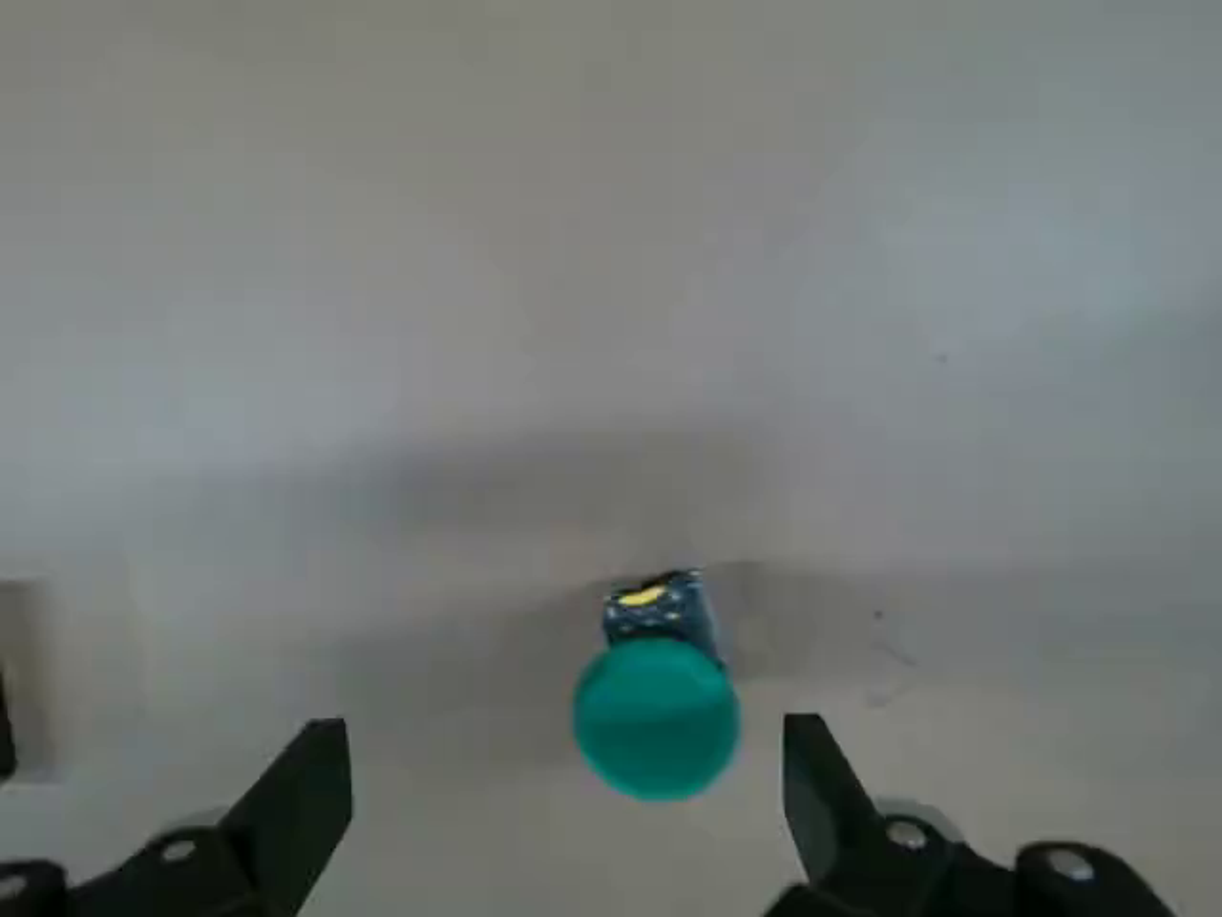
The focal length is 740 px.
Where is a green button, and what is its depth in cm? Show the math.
Position in the image: (655, 705)
Opposite edges: (573, 719), (737, 719)
Apparent size = 737 - 573 = 164 px
Actual size: about 3.8 cm
Depth = focal length * actual size / apparent size = 740 * 3.8 / 164 = 17.1 cm
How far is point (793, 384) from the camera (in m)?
0.23
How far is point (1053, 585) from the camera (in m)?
0.23
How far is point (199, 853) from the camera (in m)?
0.10
